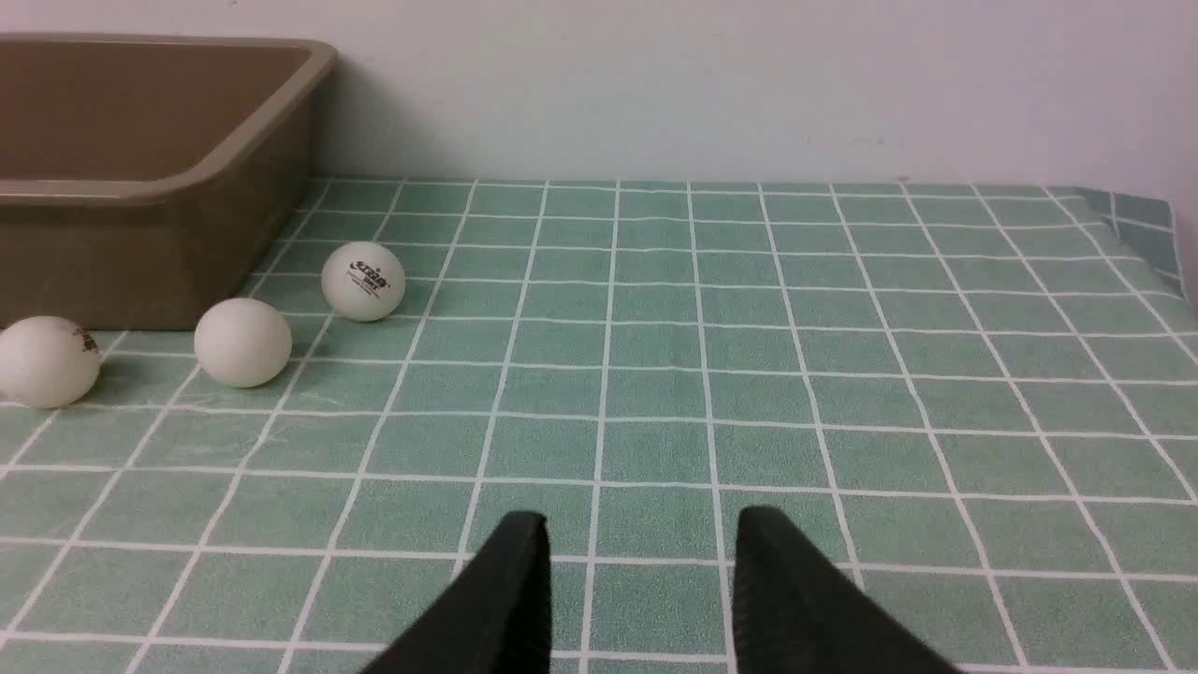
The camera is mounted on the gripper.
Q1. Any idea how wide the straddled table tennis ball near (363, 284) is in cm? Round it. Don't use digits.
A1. Four centimetres.

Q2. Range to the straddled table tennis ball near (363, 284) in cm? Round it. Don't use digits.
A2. Forty-one centimetres.

